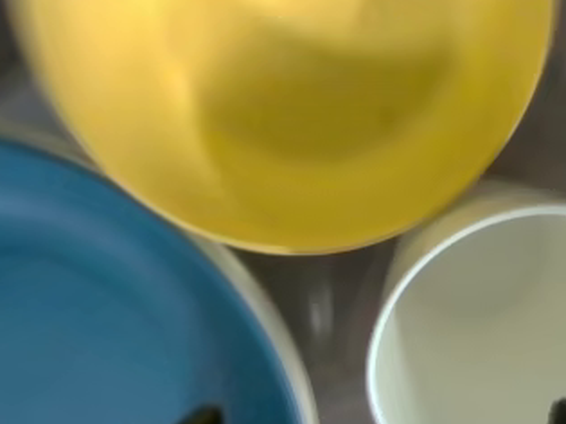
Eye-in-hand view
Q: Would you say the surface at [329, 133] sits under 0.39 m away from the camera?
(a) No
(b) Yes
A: b
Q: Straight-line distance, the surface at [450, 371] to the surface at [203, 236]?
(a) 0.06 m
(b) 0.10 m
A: b
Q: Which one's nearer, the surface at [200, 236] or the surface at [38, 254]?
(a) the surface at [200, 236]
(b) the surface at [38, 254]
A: a
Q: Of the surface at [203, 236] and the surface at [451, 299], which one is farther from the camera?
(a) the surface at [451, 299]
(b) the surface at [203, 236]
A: a
